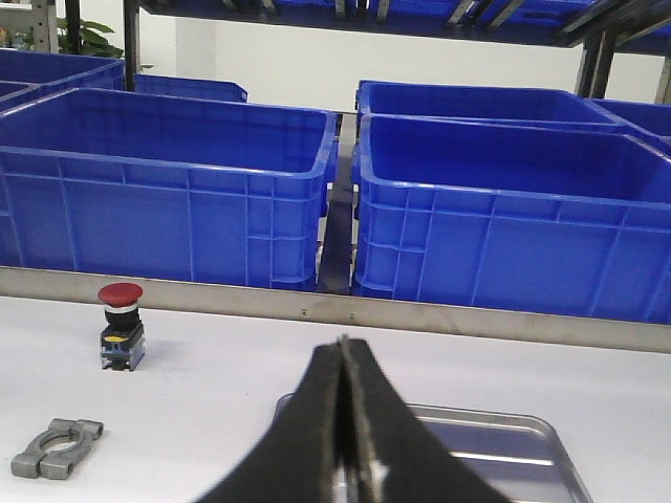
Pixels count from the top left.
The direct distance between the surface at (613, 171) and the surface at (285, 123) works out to 51.5 centimetres.
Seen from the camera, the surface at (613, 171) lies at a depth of 80.4 centimetres.
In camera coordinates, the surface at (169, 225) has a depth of 58.2 centimetres.
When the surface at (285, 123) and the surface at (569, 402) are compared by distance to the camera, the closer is the surface at (569, 402).
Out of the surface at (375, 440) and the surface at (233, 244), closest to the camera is the surface at (375, 440).
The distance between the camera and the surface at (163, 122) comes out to 83.4 centimetres.
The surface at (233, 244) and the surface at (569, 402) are 38.1 centimetres apart.
